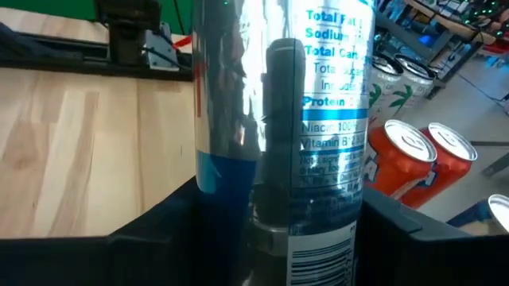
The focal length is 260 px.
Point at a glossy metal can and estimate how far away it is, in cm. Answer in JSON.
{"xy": [281, 51], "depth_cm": 6.3}
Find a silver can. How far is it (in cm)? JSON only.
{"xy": [417, 79], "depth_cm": 29.2}
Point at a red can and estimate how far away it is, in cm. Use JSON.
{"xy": [456, 153], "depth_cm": 25.8}
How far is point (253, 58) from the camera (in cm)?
6.4
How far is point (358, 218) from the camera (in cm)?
7.7
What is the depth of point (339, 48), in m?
0.07
